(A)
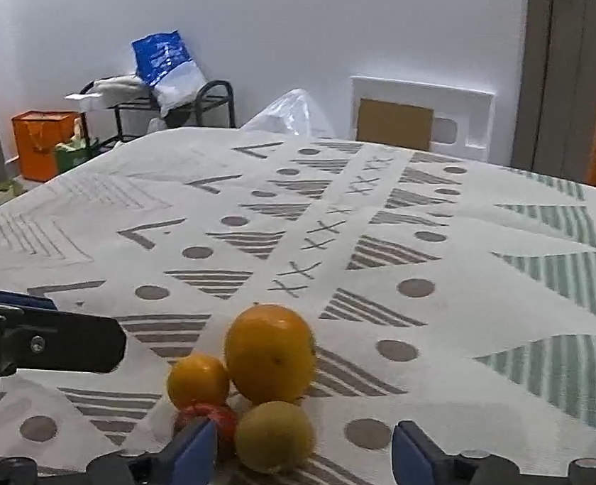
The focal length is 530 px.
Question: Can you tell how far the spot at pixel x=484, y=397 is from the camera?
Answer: around 202 mm

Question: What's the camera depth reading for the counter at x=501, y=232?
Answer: around 319 mm

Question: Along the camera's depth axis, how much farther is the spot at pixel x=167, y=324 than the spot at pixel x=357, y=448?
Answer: around 59 mm

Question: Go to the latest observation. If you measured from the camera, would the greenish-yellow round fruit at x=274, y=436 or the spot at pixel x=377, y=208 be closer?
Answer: the greenish-yellow round fruit at x=274, y=436

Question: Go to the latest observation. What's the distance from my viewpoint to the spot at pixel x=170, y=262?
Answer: around 299 mm

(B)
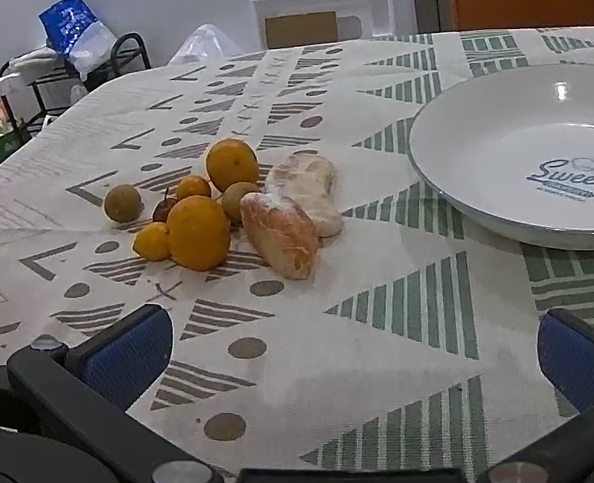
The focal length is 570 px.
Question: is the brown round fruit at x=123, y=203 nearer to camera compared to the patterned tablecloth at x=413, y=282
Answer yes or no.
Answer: no

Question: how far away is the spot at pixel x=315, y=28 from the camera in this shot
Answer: around 1793 mm

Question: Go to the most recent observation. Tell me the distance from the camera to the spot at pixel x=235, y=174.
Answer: around 386 mm

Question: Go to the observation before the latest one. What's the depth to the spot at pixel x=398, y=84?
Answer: around 1609 mm

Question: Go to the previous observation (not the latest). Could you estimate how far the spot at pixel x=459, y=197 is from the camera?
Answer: around 372 mm

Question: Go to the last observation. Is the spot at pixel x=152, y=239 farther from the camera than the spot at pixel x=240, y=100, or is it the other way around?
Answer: the spot at pixel x=240, y=100

